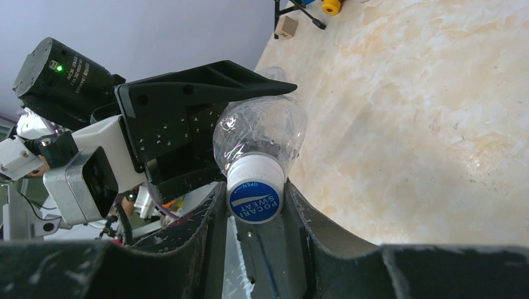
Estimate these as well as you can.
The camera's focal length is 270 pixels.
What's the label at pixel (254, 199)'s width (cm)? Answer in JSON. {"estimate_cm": 2.4}
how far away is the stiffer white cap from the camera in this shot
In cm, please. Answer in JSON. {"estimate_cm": 13.1}
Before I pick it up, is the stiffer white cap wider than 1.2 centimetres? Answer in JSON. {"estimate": true}
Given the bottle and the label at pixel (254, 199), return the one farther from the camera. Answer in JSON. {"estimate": "bottle"}
